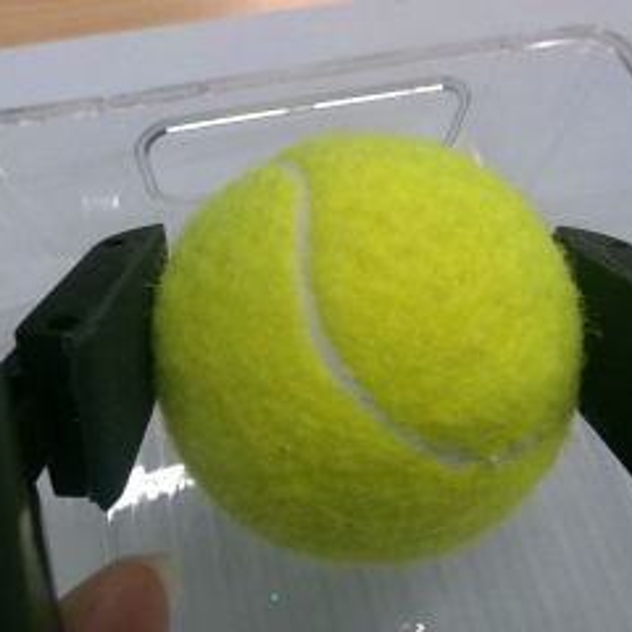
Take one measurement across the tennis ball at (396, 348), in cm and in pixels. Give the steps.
True span ≈ 6.7 cm
Edges: (156, 348), (580, 348)
Apparent span = 580 − 156 = 424 px
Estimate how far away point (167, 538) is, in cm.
15.3
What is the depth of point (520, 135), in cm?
22.3
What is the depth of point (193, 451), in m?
0.089
